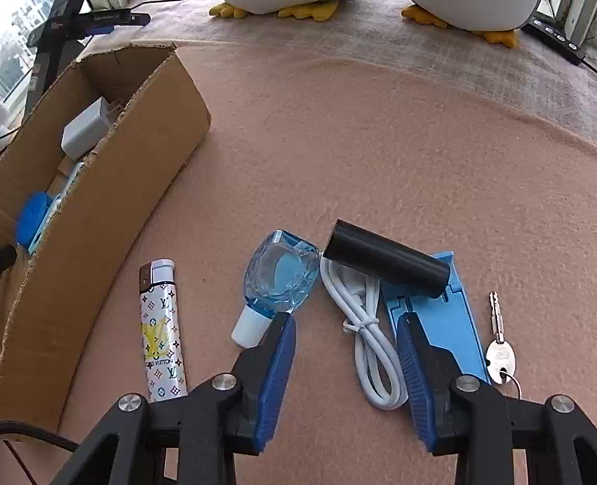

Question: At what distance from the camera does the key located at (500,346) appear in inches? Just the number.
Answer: 4.6

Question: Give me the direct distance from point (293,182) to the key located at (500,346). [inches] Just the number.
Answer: 5.3

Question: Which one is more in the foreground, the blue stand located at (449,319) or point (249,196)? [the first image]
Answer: blue stand located at (449,319)

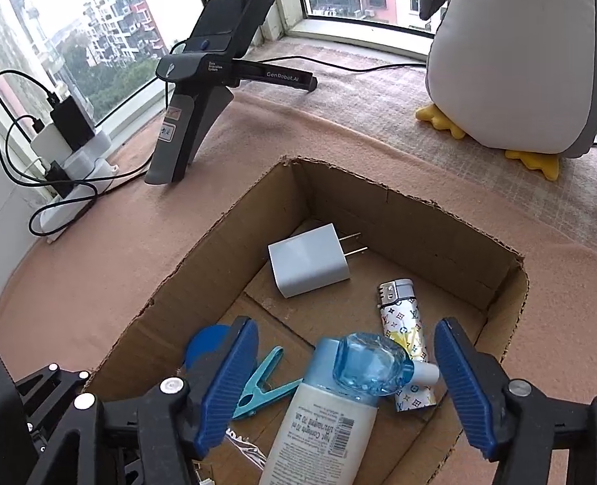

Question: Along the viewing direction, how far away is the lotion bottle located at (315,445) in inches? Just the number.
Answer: 5.5

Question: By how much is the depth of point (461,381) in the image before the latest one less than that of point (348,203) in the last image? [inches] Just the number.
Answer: 5.4

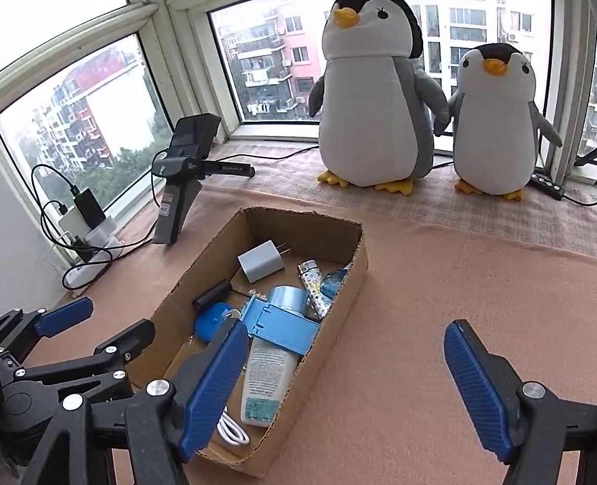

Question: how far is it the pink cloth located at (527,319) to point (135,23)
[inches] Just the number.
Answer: 31.8

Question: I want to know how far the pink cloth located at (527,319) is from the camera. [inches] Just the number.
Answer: 10.3

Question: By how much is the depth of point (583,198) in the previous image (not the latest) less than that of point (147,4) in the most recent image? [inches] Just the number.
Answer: 10.9

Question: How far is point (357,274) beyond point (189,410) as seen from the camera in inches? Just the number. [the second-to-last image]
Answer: 5.7

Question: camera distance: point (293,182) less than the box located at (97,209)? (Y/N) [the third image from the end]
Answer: N

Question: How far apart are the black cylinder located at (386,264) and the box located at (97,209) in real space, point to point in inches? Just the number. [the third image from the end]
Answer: 5.6

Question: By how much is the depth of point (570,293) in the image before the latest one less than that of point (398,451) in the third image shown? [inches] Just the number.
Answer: 1.9

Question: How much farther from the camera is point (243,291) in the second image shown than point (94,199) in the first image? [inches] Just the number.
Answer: 3.7

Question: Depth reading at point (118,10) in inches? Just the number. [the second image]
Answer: 13.3

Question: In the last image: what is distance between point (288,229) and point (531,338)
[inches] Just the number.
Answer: 11.7

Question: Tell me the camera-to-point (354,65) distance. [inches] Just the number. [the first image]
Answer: 8.1

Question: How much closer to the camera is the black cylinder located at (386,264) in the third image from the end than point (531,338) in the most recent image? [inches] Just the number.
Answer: 4.9

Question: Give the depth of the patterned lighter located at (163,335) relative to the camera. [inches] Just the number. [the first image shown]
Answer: 5.8

